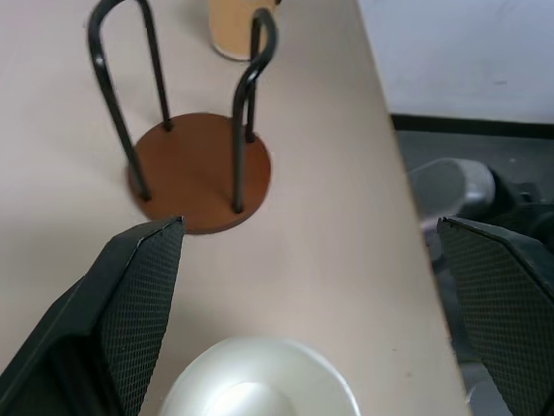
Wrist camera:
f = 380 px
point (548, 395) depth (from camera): 65 mm.
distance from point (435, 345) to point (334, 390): 126 mm.
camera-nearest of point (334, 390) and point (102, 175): Point (334, 390).
